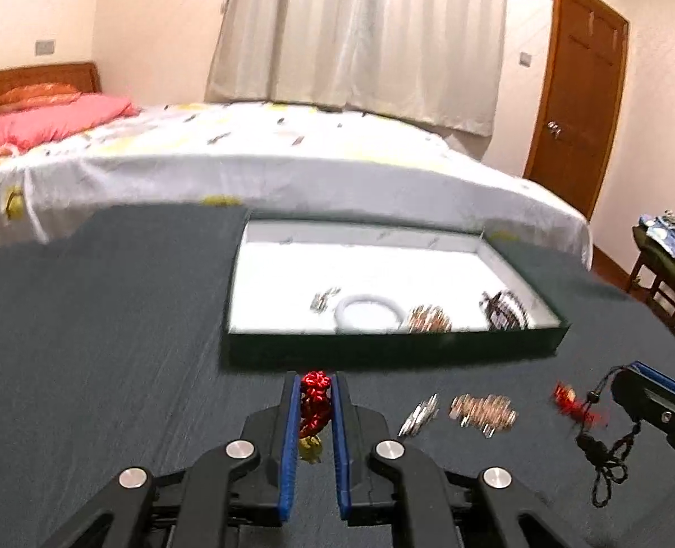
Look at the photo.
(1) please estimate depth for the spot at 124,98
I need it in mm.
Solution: 1263 millimetres
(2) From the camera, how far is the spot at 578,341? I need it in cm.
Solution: 33.0 centimetres
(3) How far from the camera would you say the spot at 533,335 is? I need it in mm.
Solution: 286 millimetres
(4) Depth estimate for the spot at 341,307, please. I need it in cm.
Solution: 31.9 centimetres
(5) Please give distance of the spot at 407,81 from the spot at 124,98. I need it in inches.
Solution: 58.3 inches
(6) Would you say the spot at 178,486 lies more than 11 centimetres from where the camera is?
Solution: no
